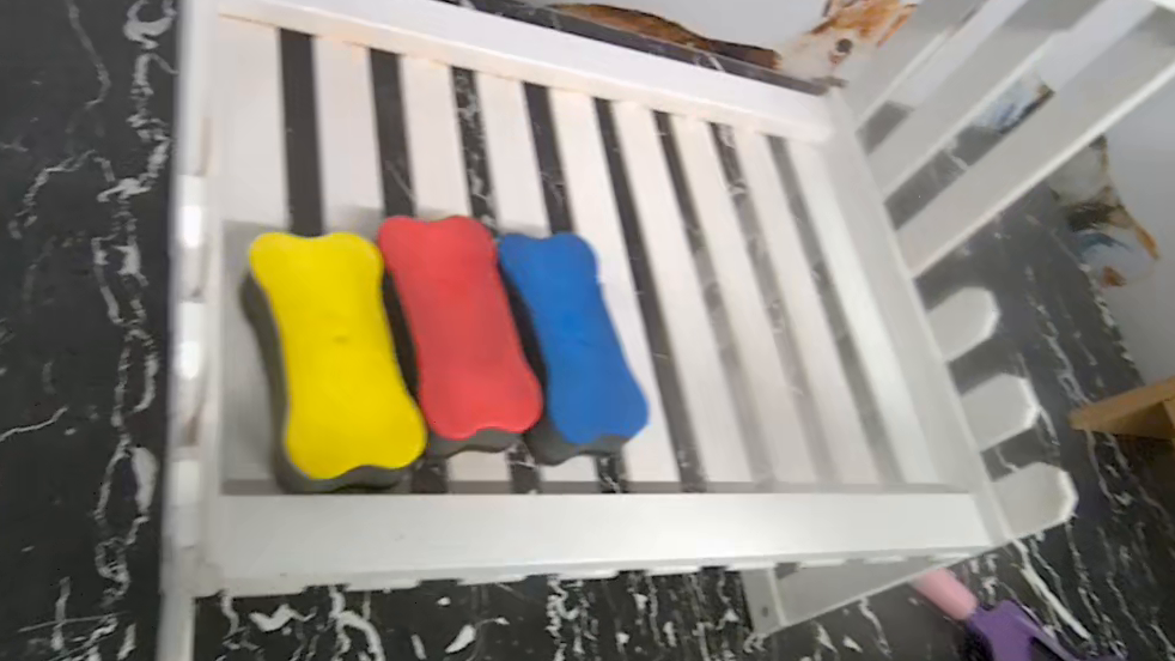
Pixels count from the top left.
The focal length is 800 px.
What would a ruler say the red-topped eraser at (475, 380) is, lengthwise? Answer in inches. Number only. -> 2.8
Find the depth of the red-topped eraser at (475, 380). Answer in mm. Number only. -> 229
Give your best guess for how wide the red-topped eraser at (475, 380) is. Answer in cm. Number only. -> 3.2
